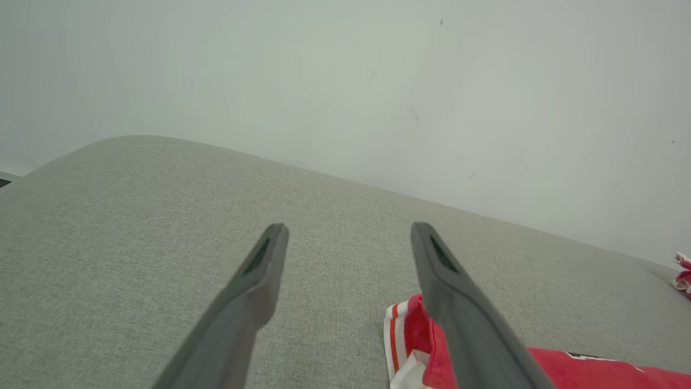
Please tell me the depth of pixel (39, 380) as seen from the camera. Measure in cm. The camera is 13.9 centimeters from pixel (39, 380).
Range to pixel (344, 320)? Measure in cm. Pixel (344, 320) sits about 22.0 centimeters away.
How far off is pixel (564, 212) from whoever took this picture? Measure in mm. It's about 691 millimeters away.
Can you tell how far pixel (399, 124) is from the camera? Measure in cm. I'd say 59.1 centimeters.
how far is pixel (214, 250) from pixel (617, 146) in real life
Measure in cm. About 76.8 centimeters, straight-line.
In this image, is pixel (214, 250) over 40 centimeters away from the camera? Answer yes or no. No.
